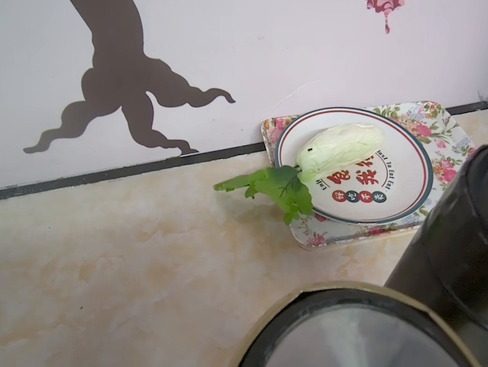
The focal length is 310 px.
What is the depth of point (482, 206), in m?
0.100
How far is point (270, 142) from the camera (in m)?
0.431
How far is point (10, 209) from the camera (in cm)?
34.2
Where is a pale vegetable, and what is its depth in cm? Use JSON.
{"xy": [345, 144], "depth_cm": 37.2}
